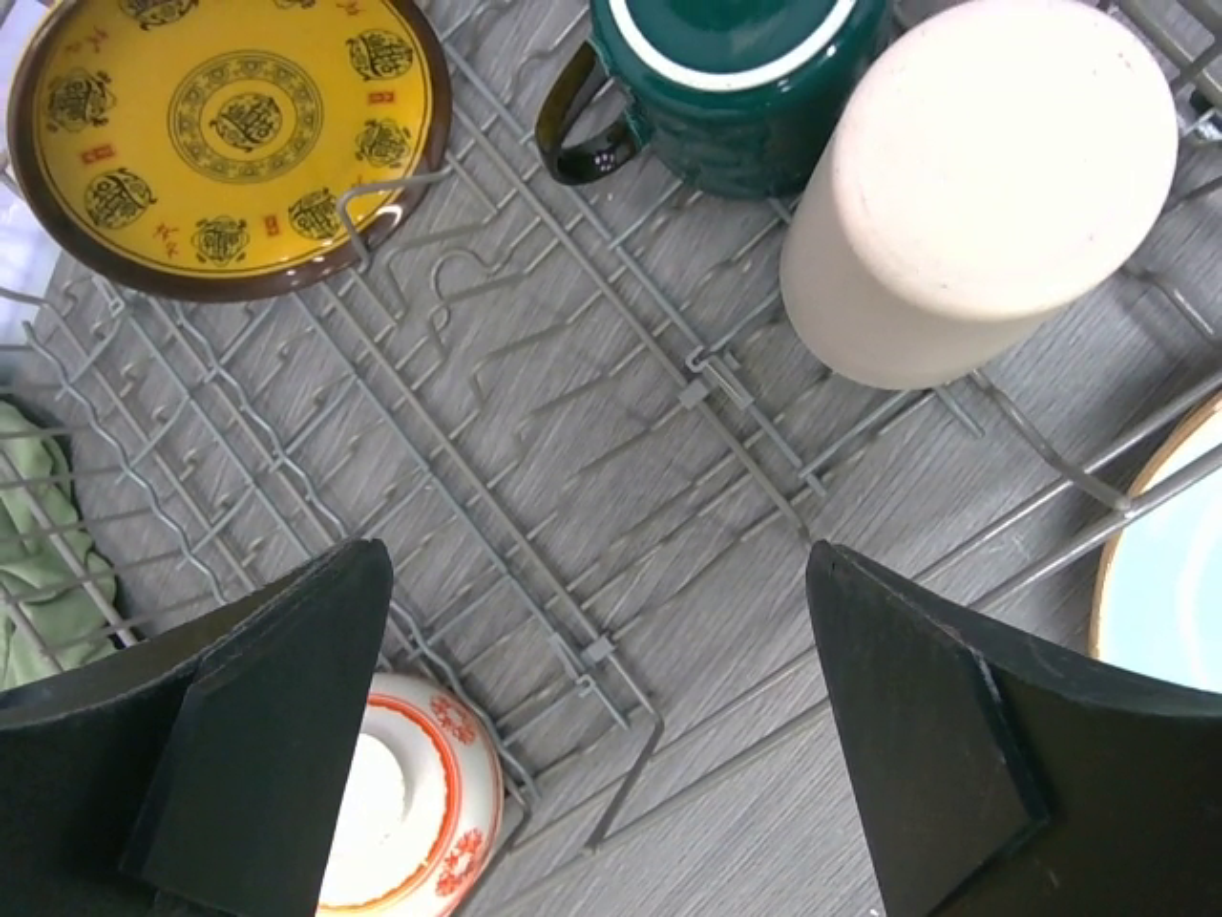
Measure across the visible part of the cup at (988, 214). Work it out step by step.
Real span ≈ 5.9 cm
Opposite edges: (878, 59), (1056, 310)
Span in pixels = √((1056 − 878)² + (310 − 59)²) = 308 px
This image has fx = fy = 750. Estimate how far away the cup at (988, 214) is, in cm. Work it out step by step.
Depth = focal length × real span / span in pixels = 750 × 5.9 / 308 = 14.4 cm
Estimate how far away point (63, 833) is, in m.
0.061
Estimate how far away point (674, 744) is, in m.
0.321
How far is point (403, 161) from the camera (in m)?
0.318
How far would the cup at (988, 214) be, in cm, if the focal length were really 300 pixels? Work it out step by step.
Depth = focal length × real span / span in pixels = 300 × 5.9 / 308 = 5.7 cm
